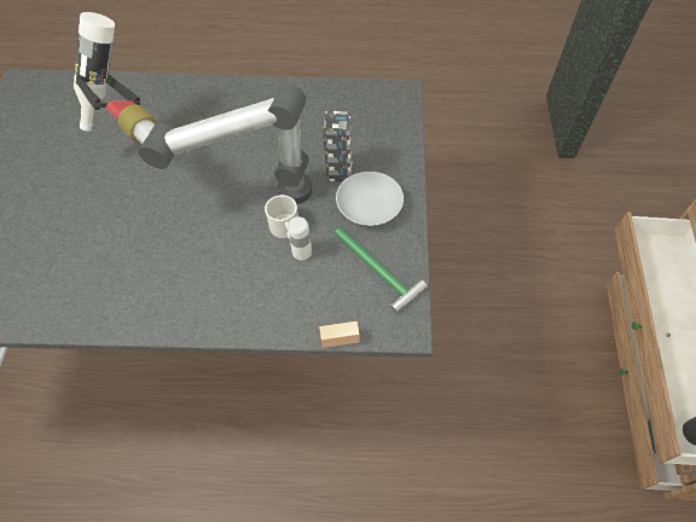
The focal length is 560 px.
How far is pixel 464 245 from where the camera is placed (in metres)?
2.559

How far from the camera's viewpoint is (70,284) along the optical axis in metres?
1.491

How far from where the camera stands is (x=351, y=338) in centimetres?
136.2

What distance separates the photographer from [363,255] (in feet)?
4.905

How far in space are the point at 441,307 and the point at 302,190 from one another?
1038 millimetres

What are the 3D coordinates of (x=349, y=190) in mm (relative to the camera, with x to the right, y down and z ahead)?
(7, -203, 1617)

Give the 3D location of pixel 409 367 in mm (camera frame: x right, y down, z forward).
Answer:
(250, 436, 2253)

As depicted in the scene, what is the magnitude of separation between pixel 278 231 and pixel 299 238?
0.127 metres

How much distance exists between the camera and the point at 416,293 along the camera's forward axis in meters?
1.433

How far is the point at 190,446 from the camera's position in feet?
6.919

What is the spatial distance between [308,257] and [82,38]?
761 millimetres

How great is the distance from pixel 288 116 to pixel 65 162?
798 millimetres

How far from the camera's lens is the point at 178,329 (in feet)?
4.651

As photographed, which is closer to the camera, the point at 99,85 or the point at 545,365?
the point at 99,85

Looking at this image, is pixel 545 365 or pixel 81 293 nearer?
pixel 81 293

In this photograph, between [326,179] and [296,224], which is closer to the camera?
[296,224]

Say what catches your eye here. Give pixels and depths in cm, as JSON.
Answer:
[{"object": "mug", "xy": [280, 212], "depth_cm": 158.7}, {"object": "bowl", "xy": [370, 198], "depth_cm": 161.9}, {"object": "can", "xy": [300, 238], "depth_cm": 142.5}, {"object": "box", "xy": [337, 145], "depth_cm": 153.0}]

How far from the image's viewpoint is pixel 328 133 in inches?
58.79
